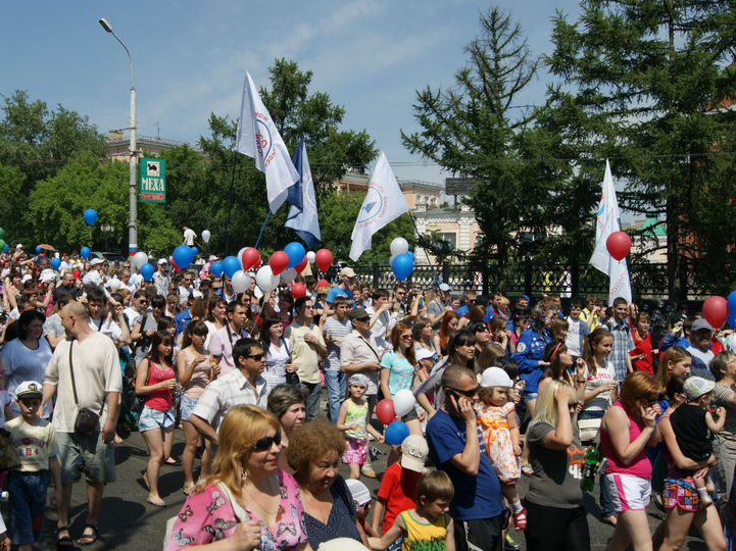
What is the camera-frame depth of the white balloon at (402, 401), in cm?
562.5
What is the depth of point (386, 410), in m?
5.711
